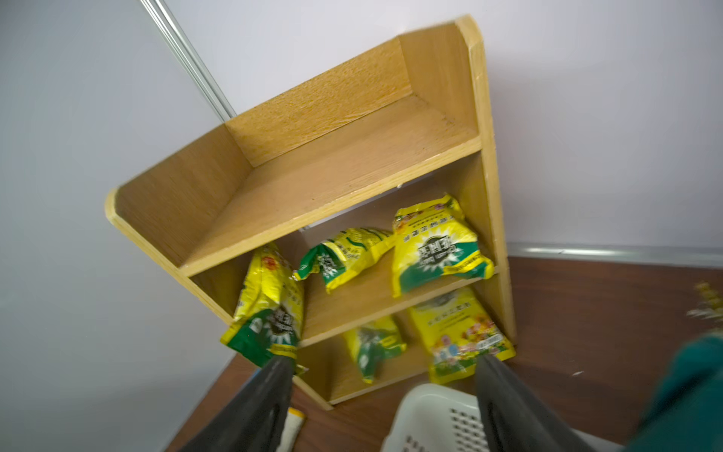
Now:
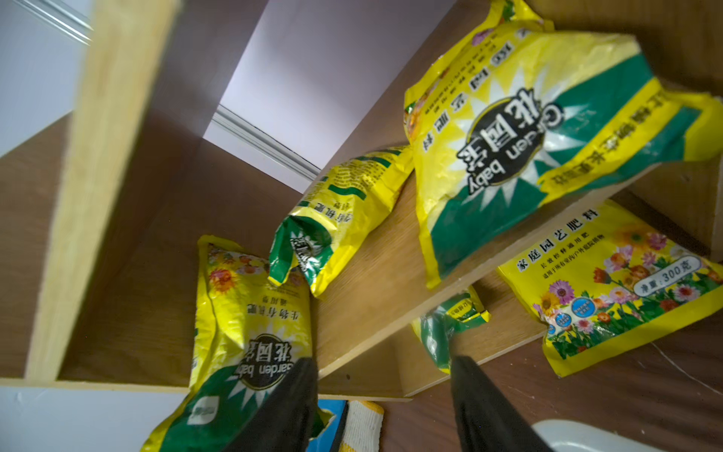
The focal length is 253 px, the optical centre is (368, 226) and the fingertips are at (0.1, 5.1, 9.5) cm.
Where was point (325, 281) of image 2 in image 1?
[336, 284]
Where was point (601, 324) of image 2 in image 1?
[459, 361]
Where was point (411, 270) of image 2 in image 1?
[381, 293]
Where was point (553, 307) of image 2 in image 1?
[439, 347]
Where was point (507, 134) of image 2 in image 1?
[438, 248]
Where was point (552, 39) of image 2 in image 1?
[458, 225]
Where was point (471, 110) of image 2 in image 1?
[428, 234]
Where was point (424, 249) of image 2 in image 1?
[394, 282]
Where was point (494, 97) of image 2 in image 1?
[437, 233]
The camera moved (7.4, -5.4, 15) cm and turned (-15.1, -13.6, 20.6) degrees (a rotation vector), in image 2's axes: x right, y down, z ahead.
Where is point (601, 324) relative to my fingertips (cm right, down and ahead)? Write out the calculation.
In image 1: (459, 361)
Lens distortion: small, but non-square pixels can throw off triangulation
Depth by eye ≈ 19.3 cm
Right of the camera ≈ 17.8 cm
Down from the camera ≈ 7.0 cm
From the fingertips = (right, down, depth) − fingertips = (17.8, 7.0, 19.3) − (0.1, 5.1, 9.5) = (17.7, 1.9, 9.8) cm
Would the fingertips close on that exact spot? no
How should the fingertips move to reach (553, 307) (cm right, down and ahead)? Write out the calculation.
In image 1: (439, 347)
Lens distortion: small, but non-square pixels can throw off triangulation
Depth by eye ≈ 21.0 cm
Right of the camera ≈ 15.3 cm
Down from the camera ≈ 6.3 cm
From the fingertips = (right, down, depth) − fingertips = (15.3, 6.3, 21.0) − (0.1, 5.1, 9.5) = (15.2, 1.2, 11.5) cm
Would the fingertips close on that exact spot? no
